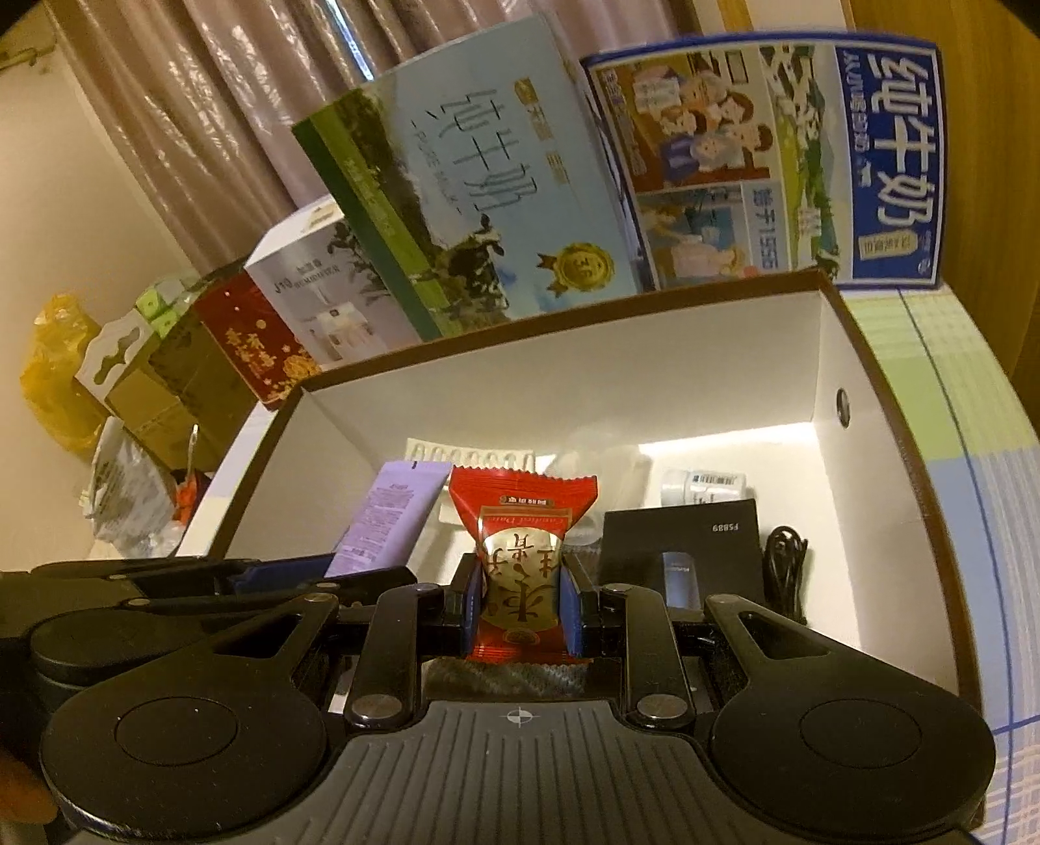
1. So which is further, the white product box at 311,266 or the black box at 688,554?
The white product box.
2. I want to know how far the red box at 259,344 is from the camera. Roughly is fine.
477 millimeters.
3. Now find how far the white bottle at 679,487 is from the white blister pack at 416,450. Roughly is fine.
161 millimeters.
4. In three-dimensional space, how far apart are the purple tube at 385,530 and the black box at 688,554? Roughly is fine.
136 millimeters.
